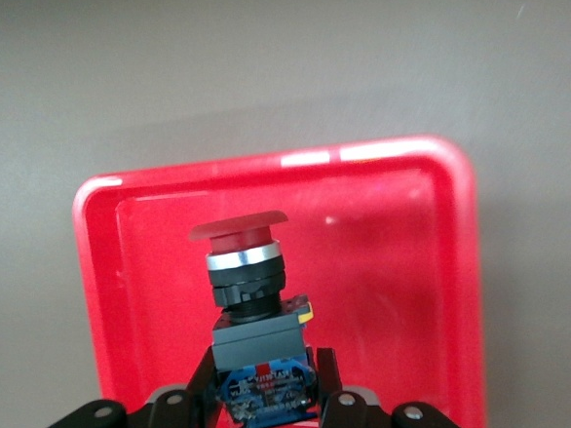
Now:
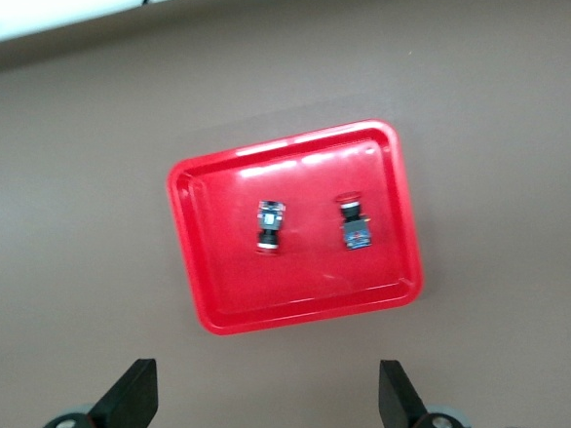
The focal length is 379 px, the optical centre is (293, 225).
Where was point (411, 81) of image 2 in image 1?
[514, 67]
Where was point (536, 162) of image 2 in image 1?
out of view
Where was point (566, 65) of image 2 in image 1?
out of view
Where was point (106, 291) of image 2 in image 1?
out of view
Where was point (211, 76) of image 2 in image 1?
[158, 39]
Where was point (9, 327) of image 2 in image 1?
out of view
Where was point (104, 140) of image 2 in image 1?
[2, 132]
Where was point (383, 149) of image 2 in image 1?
[441, 194]
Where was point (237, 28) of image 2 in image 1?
out of view
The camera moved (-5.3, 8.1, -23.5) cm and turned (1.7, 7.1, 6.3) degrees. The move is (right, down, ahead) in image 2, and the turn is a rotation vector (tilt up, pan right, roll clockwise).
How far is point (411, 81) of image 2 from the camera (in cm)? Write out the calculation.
Same point in image 1: (514, 67)
Lens distortion: small
Without the rotation = (514, 67) rotated by (-1.7, -7.1, -6.3) degrees = (437, 70)
Disparity in x = 437 - 411 = 26 px
Pixels from centre = 437 - 293 = 144 px
Depth = (focal length × move right - pixels from centre × move ahead) / disparity = (379 × (-5.3) - 144 × (-23.5)) / 26 = (-2008.7 - (-3384)) / 26 = 1375.3 / 26 = 52.9 cm
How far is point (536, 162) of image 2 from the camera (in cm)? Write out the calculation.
Same point in image 1: out of view, so can't triangulate
Depth ≈ 52.1 cm
